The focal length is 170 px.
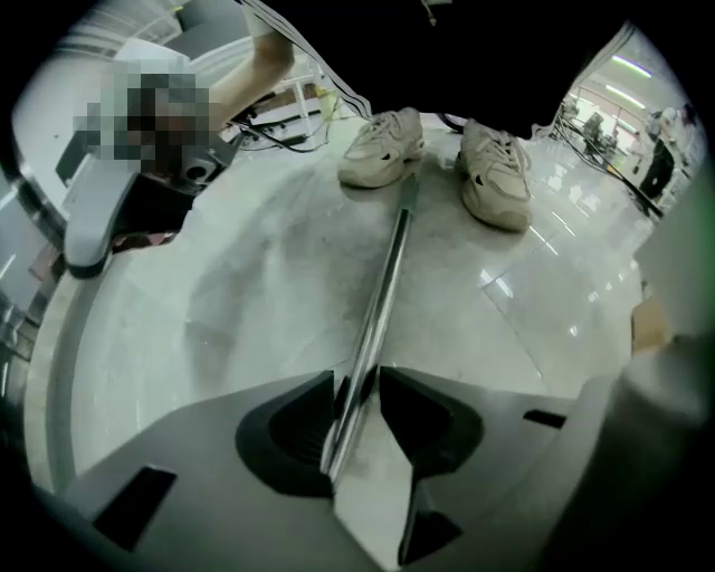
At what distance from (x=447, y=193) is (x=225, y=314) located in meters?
0.332

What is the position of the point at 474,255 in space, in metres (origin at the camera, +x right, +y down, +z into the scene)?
(0.121, -0.032, 0.155)

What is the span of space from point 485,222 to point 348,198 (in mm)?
193

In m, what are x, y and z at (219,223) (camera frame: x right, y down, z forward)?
(-0.282, -0.125, 0.275)

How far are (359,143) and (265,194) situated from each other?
213 mm

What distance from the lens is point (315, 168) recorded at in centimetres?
32.8

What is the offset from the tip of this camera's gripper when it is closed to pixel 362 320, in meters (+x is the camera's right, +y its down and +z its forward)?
(-0.005, -0.025, 0.027)

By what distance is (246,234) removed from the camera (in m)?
0.232

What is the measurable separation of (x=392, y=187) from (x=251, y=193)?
313 millimetres

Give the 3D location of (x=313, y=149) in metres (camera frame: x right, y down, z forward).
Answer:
(-0.139, -0.422, 0.429)

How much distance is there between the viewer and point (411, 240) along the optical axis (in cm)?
17.5

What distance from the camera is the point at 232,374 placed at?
0.404 feet

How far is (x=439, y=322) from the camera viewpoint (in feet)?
0.418

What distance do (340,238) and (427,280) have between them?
107 millimetres

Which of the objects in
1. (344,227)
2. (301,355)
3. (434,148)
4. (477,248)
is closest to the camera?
(301,355)

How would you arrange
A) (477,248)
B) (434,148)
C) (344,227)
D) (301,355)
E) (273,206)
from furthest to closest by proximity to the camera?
1. (434,148)
2. (273,206)
3. (344,227)
4. (477,248)
5. (301,355)

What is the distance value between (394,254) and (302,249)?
106mm

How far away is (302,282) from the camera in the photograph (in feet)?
0.542

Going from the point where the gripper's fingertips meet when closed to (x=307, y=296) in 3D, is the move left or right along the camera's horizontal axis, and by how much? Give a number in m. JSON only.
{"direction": "left", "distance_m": 0.056}

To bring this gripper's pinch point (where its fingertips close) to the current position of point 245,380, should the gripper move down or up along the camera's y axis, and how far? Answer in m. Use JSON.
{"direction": "down", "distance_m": 0.030}

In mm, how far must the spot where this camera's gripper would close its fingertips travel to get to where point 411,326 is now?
44

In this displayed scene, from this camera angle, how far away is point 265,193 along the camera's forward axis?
303mm

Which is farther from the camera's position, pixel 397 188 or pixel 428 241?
pixel 397 188

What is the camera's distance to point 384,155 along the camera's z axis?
0.215 meters

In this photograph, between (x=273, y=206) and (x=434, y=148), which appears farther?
(x=434, y=148)

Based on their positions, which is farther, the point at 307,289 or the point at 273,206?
the point at 273,206

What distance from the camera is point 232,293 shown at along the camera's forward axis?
172mm
